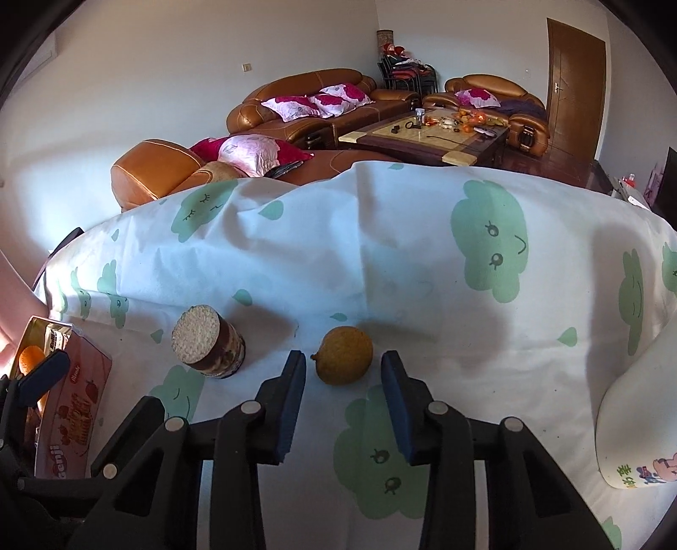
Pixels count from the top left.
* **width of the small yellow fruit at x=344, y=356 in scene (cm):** 2.4
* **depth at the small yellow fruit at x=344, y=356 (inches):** 4.3
